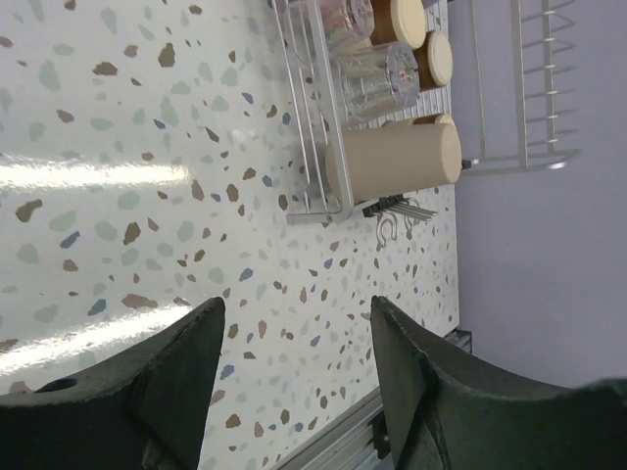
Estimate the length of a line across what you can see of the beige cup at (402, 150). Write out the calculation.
Real span ≈ 6.7 cm
Edges: (399, 127), (408, 191)
Span in the image = √((408 − 399)² + (191 − 127)²) = 65 px
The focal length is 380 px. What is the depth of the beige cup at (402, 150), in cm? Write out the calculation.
Distance from the camera = focal length × real span ÷ span in the image = 380 × 6.7 ÷ 65 = 39.2 cm
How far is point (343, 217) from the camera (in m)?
0.402
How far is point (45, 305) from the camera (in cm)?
27.9
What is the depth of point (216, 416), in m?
0.390
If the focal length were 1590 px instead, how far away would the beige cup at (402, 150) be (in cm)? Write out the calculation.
Distance from the camera = focal length × real span ÷ span in the image = 1590 × 6.7 ÷ 65 = 163.9 cm
